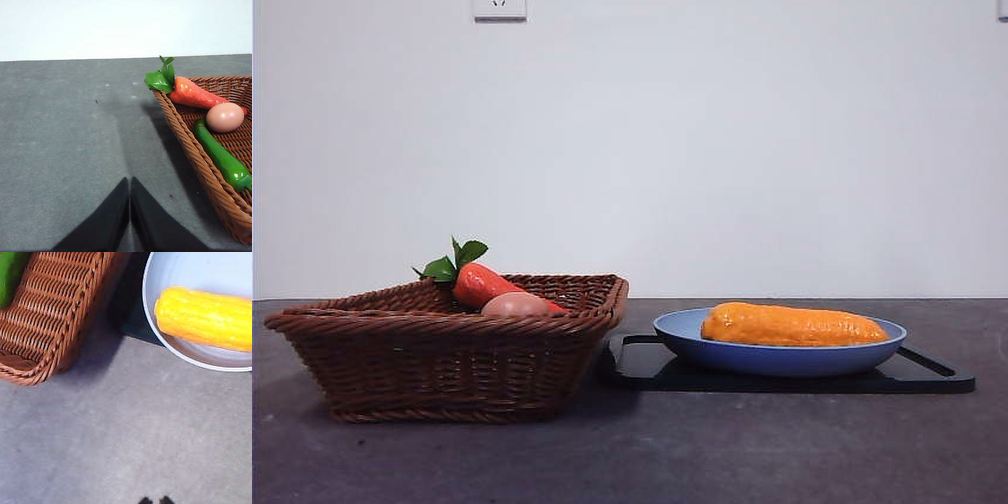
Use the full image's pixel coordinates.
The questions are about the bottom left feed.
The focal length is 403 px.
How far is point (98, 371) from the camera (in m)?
0.421
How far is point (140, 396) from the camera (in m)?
0.396
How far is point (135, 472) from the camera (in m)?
0.374
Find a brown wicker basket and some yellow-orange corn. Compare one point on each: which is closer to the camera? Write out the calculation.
Brown wicker basket: pixel (53, 297), depth ≈ 45.6 cm
Yellow-orange corn: pixel (234, 319), depth ≈ 33.0 cm
Comparison: 33.0 < 45.6
Closer: yellow-orange corn
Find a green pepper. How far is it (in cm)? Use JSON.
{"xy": [11, 260], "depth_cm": 46.9}
